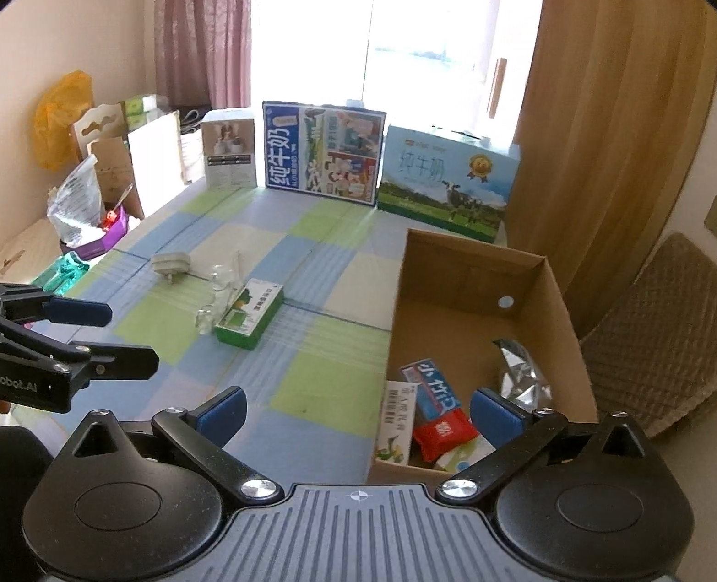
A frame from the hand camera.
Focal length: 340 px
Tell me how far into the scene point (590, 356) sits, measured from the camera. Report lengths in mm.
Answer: Looks like 790mm.
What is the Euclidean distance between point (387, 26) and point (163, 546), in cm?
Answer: About 188.3cm apart.
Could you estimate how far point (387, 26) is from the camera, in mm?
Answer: Its depth is about 1328mm.
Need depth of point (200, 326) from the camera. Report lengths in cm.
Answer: It's roughly 44.6cm from the lens.
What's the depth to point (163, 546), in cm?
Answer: 3.5cm, roughly.
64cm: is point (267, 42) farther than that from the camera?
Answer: yes
